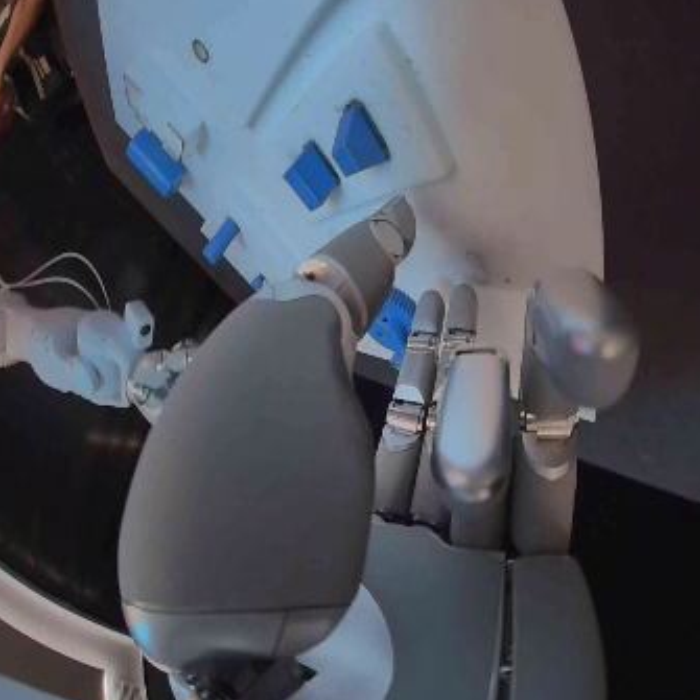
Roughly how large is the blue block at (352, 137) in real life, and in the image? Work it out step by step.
Physical size ≈ 2.0 cm
Opposite edges: (342, 116), (368, 168)
Size in the image = √((368 - 342)² + (168 - 116)²) = 58 px
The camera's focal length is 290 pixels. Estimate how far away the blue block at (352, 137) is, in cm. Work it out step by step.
Distance = focal length × physical size / size in the image = 290 × 2.0 / 58 = 10.0 cm
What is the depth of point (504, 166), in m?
0.088
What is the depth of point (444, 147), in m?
0.095
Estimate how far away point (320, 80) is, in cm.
9.3
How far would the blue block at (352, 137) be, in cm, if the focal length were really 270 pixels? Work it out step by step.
Distance = focal length × physical size / size in the image = 270 × 2.0 / 58 = 9.3 cm
